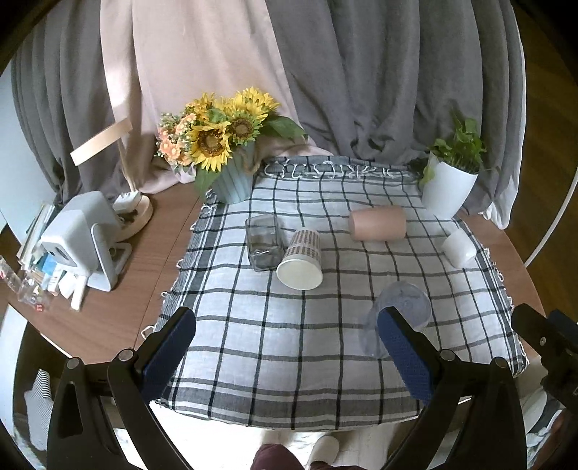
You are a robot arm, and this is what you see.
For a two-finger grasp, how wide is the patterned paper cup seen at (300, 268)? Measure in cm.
roughly 6.1 centimetres

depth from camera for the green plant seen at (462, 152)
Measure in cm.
roughly 37.7 centimetres

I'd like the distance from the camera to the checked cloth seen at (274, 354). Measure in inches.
roughly 11.7 inches

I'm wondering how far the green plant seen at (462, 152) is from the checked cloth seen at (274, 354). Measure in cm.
roughly 59.3 centimetres

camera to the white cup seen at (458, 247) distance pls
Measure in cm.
roughly 35.0 centimetres

